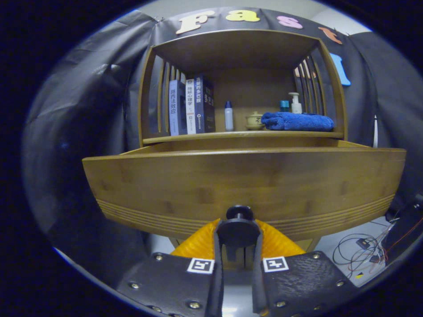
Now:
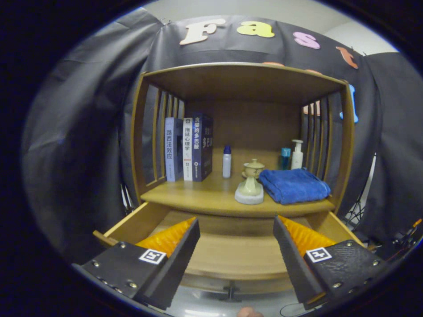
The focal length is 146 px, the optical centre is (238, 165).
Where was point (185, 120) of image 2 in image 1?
[187, 81]
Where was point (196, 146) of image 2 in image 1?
[198, 100]
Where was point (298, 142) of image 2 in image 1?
[295, 94]
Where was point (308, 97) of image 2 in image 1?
[295, 57]
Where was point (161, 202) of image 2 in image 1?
[164, 140]
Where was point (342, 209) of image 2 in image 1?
hidden
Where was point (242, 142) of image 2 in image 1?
[242, 101]
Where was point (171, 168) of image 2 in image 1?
[174, 123]
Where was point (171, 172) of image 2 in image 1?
[175, 126]
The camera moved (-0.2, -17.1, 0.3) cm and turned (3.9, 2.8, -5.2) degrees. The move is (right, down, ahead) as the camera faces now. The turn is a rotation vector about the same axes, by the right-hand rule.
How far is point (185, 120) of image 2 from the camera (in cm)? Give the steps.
Same point in image 1: (187, 81)
Lens distortion: too large to triangulate
Depth ≈ 45.8 cm
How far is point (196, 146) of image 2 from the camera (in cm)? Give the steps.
Same point in image 1: (198, 100)
Lens distortion: too large to triangulate
Depth ≈ 47.3 cm
